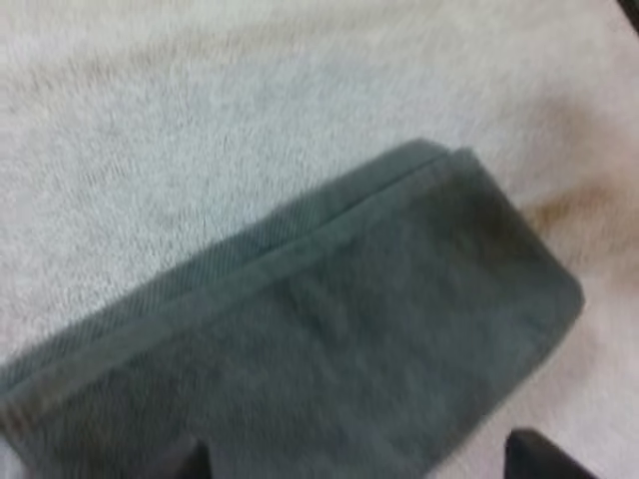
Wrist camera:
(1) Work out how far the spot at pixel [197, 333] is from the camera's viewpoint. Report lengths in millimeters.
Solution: 235 mm
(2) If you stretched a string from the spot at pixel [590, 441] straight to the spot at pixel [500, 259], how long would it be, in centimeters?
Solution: 10.7 cm
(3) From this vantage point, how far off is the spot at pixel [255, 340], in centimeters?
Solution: 24.6 cm
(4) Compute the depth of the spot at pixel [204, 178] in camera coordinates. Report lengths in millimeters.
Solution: 258 mm
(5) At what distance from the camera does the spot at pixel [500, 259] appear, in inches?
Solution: 12.9 in
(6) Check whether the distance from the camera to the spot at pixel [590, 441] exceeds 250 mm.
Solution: Yes
